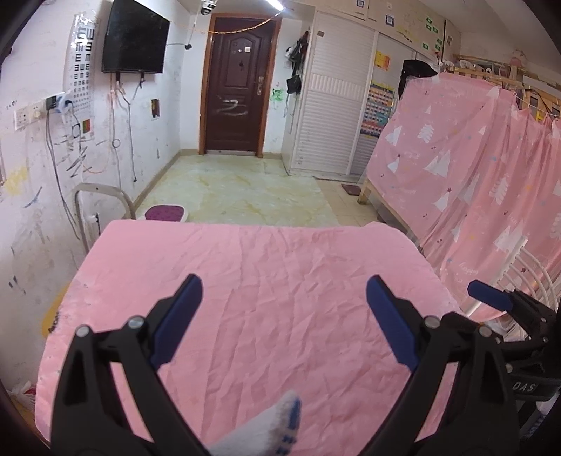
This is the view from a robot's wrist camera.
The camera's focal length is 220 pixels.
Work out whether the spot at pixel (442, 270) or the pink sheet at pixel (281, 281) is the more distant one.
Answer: the spot at pixel (442, 270)
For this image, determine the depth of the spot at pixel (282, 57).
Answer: 2.18 metres
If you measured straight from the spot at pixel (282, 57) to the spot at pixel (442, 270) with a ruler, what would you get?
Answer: 2.83 metres
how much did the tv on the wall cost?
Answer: i can't tell what the tv cost just from the photo.
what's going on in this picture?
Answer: it's a view over a big pink-covered surface in a white-walled room, with black gripper or robot parts in the foreground, a pink curtain on the right, a wall-mounted tv on the left and a dark brown door at the back.
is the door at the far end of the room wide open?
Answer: no, the door at the far end is shut.
